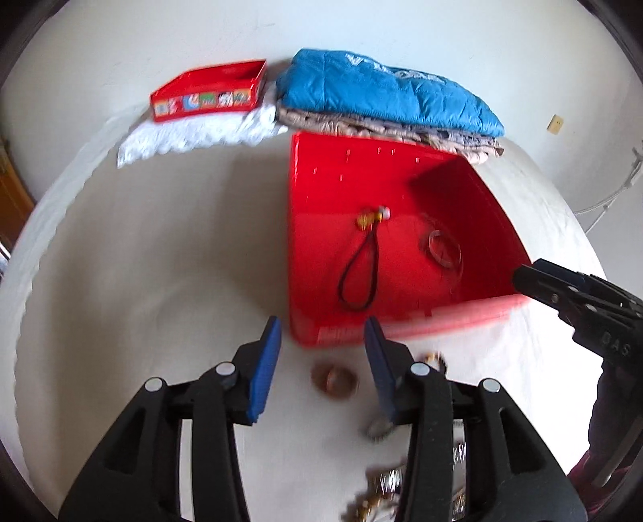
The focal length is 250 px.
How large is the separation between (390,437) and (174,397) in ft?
0.570

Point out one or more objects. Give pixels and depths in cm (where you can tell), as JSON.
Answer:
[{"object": "red plastic bin", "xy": [322, 181], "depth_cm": 31.7}, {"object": "small red box", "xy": [209, 94], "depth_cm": 34.2}, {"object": "black cord necklace", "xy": [360, 265]}, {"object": "silver bangle", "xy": [444, 249]}, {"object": "white lace cloth", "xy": [193, 135]}]

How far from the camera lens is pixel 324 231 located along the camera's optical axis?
0.269 metres

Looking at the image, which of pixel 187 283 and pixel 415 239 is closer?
pixel 187 283

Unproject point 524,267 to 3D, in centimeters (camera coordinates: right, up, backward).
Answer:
(13.1, -0.2, -12.1)

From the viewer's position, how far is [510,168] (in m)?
0.466

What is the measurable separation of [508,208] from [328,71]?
1.363 feet

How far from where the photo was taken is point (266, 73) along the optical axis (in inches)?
19.45

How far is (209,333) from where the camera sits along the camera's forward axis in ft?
0.634

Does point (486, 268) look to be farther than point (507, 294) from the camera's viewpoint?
Yes

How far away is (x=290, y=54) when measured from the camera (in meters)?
0.462

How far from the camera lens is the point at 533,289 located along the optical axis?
0.115 meters

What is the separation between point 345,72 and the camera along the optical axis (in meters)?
0.346

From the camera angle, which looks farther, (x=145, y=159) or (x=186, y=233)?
(x=145, y=159)

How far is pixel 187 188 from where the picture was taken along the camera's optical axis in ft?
0.938

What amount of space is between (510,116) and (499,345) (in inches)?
34.16

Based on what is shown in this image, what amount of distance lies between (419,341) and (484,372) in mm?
87

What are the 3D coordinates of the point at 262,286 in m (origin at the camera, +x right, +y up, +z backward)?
(-0.056, -0.021, -0.224)
